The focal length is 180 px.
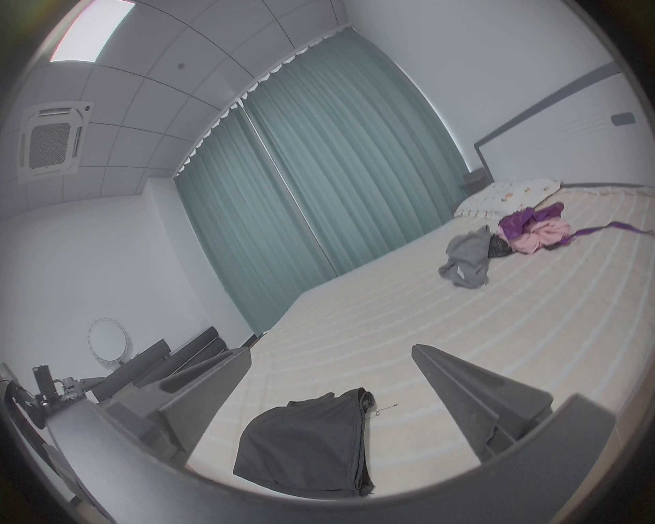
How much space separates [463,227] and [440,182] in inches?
31.30

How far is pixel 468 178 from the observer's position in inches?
51.00

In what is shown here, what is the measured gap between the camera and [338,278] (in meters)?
1.489

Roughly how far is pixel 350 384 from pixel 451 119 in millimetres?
2006

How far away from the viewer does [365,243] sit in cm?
172.9

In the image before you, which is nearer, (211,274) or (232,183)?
(232,183)

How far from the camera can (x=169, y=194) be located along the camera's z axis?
201.1 cm

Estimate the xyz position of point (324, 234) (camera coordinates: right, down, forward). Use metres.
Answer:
(-0.024, -0.281, 1.804)

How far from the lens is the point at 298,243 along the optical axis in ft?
6.226

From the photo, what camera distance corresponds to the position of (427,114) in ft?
4.100

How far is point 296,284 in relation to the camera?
2039 mm

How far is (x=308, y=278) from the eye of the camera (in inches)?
77.69

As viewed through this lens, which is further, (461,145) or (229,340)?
(229,340)

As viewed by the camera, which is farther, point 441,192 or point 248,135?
point 248,135

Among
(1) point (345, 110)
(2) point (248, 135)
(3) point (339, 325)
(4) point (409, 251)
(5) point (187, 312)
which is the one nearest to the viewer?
(3) point (339, 325)

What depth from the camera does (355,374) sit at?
1.323ft

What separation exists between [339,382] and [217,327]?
2223 millimetres

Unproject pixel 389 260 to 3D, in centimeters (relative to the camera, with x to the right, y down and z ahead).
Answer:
(43.1, -0.8, 118.2)

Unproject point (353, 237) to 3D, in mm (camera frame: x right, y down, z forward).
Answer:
(261, -245, 1740)

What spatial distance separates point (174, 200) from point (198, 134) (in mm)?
1036

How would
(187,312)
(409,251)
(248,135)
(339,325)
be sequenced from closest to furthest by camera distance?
1. (339,325)
2. (409,251)
3. (248,135)
4. (187,312)

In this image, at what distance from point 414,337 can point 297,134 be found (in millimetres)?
1995

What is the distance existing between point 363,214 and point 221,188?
180.9cm
